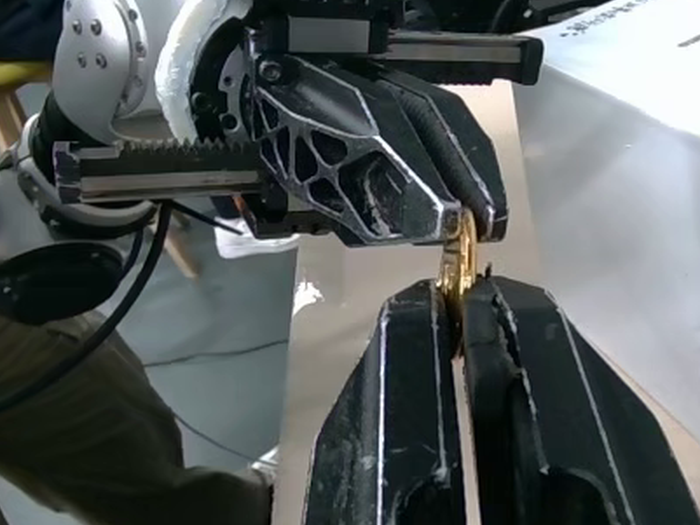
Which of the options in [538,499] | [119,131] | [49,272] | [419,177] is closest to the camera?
[538,499]

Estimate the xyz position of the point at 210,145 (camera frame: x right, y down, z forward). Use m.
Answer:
(-0.034, -0.028, 0.168)

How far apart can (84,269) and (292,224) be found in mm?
217

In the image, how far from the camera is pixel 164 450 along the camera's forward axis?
0.843 metres

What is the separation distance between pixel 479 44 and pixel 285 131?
6.3 centimetres

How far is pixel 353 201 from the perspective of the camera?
0.121 m

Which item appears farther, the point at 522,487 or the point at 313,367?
the point at 313,367

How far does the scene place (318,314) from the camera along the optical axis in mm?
399

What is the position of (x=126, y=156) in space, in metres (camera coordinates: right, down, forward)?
(-0.051, -0.024, 0.160)

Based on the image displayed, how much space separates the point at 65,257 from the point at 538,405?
12.84 inches

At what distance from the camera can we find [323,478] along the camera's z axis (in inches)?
2.55

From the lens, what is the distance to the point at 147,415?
0.810 meters

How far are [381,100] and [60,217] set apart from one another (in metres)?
0.258

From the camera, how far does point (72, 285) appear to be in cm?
35.8

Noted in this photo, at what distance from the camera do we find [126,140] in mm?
289

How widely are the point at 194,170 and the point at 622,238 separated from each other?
17.1 cm

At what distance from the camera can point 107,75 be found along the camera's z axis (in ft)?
0.849

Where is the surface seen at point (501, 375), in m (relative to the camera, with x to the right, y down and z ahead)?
(0.016, 0.012, 0.072)

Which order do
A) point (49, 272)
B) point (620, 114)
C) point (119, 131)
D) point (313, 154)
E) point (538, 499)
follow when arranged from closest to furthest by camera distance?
point (538, 499), point (313, 154), point (620, 114), point (119, 131), point (49, 272)

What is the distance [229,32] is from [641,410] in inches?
5.27

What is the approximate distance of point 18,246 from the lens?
13.37 inches

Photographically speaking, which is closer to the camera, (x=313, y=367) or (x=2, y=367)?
(x=313, y=367)
